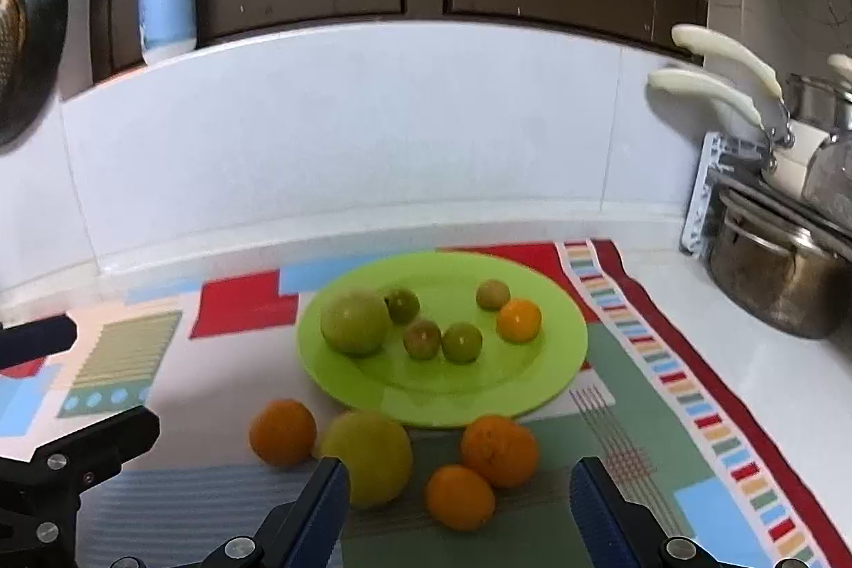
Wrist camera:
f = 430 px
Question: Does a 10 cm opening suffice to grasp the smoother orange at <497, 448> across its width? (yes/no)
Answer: Yes

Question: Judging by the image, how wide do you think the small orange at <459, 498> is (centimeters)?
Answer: Approximately 3.5 cm

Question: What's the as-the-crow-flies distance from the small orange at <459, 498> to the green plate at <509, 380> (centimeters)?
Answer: Approximately 10.9 cm

